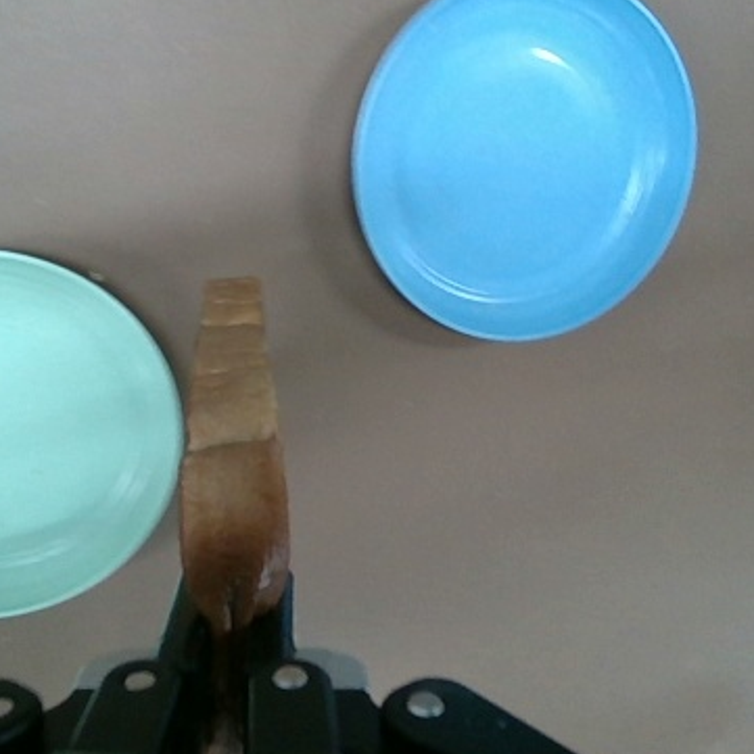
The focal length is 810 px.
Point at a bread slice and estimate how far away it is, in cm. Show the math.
Location: (234, 445)
Edge pixels: (184, 458), (283, 458)
Size in pixels = 283 - 184 = 99 px
Physical size ≈ 1.7 cm
Depth = focal length × physical size / size in pixels = 810 × 1.7 / 99 = 13.9 cm
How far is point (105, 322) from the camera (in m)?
0.416
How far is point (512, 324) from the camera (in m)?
0.458
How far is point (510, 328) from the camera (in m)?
0.458
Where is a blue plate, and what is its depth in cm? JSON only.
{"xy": [527, 151], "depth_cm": 44.9}
